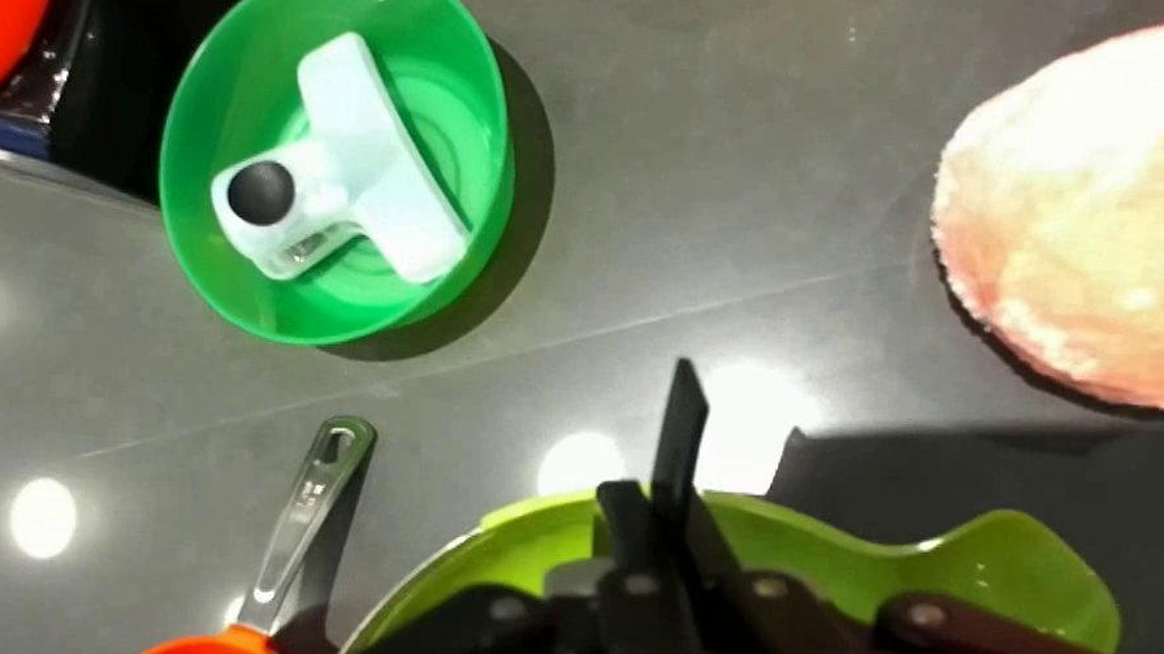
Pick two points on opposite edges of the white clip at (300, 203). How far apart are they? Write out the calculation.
Physical span ≈ 6.8 cm
Endpoints: (231, 242), (413, 142)
Apparent span = sqrt((413 - 231)^2 + (242 - 142)^2) = 208 px
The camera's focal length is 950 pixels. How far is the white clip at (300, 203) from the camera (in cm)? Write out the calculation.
Distance from the camera = focal length * physical span / apparent span = 950 * 6.8 / 208 = 31.1 cm
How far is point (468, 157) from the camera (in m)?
0.326
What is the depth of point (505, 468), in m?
0.325
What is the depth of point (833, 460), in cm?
28.8
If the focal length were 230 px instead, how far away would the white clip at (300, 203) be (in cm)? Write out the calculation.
Distance from the camera = focal length * physical span / apparent span = 230 * 6.8 / 208 = 7.5 cm
